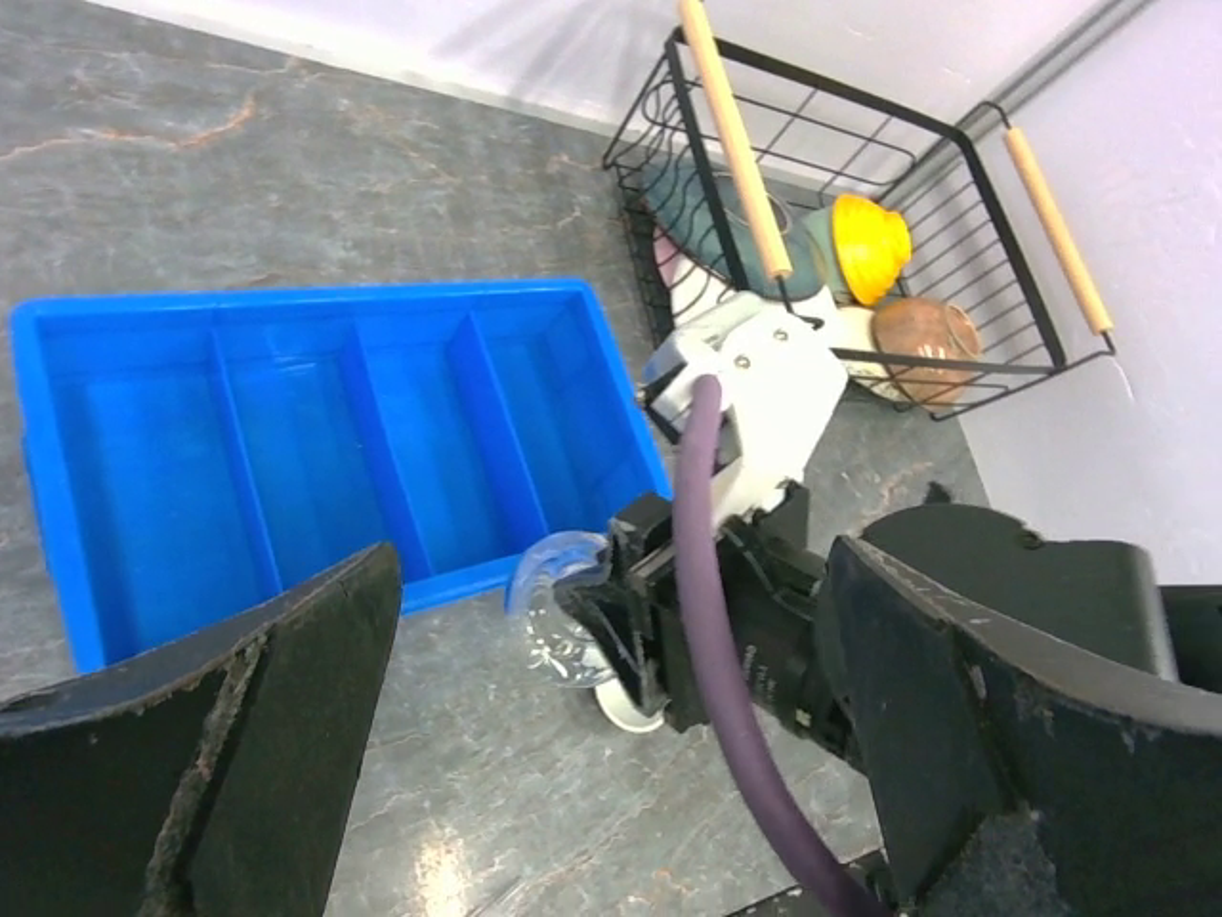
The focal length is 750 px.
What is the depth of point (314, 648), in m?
0.107
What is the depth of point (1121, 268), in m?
0.778
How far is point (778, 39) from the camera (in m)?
0.738
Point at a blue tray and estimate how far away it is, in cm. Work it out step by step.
Position in the image: (226, 440)
Opposite edges: (35, 490), (627, 382)
Apparent size = sqrt((627 - 35)**2 + (490 - 382)**2) = 602 px
Physical size ~ 34.7 cm
Distance = focal length * physical size / apparent size = 750 * 34.7 / 602 = 43.2 cm
